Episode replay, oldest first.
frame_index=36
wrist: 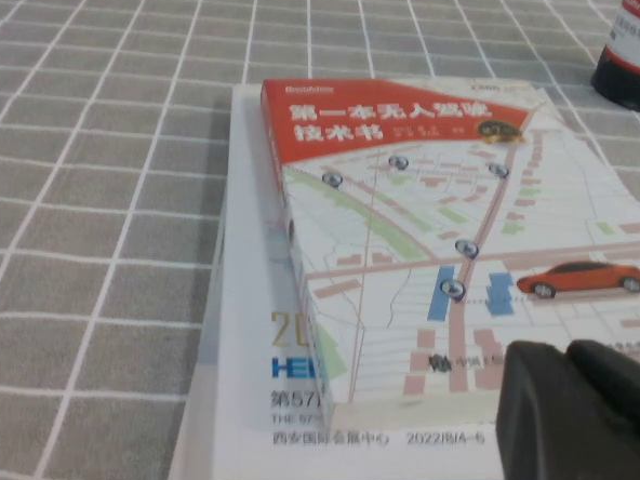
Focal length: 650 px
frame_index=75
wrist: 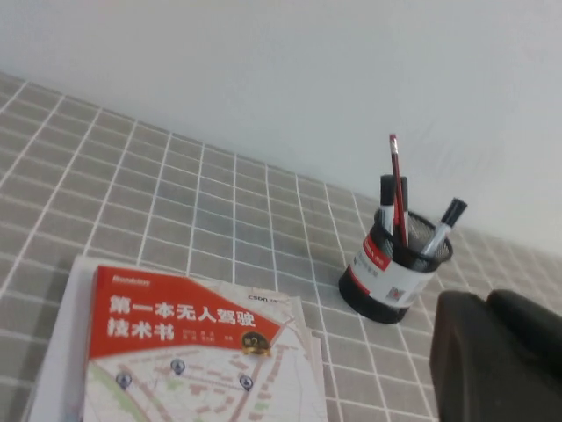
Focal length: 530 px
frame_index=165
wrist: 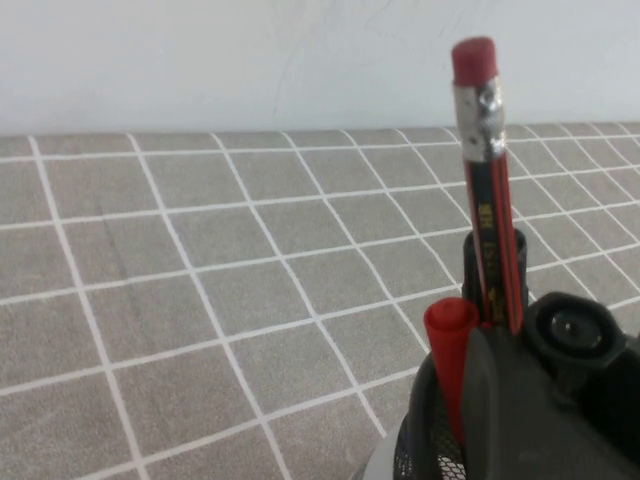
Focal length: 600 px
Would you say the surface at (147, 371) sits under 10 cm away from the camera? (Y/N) N
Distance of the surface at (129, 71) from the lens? ~30.6 cm
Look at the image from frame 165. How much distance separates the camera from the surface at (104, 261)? ~26.8 cm
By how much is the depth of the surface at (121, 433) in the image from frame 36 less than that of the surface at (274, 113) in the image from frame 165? 12.7 cm
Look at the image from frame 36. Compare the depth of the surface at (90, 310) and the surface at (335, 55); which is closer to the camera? the surface at (90, 310)
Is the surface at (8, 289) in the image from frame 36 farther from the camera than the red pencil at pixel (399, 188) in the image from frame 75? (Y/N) N
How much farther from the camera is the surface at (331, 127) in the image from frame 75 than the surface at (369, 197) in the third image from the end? 43.8 cm
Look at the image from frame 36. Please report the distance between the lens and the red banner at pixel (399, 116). ~37.8 cm
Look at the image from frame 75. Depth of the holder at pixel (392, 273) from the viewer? ~53.6 cm
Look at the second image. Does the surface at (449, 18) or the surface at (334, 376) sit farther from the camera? the surface at (449, 18)
